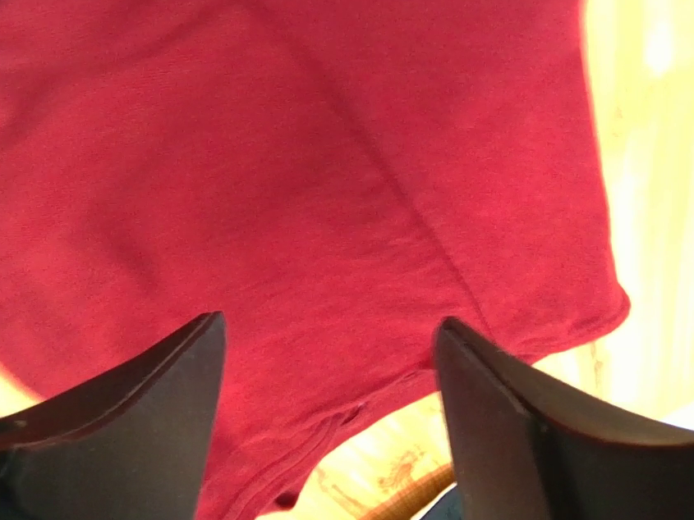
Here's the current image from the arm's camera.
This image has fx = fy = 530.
Q1. How far off is point (616,294) from whoever took this picture? (in inches) No need to be exact.
A1. Somewhere near 11 inches.

Q2. Is point (116,224) further back in the scene than point (252,0)? (yes/no)
A2. Yes.

Q3. How far is point (164,420) from where the picture was taken? (in inches) No need to be exact.
A3. It's 4 inches away.

Q4. Work out whether point (186,32) or point (151,444) is the more distant one.
A4. The farther one is point (186,32).

Q5. In the actual world, point (252,0) is how far from point (616,294)? (in inches) No need to be exact.
A5. That's roughly 9 inches.

Q6. Point (256,152): more than 3.9 inches from the lens or not? (yes/no)
A6. Yes.

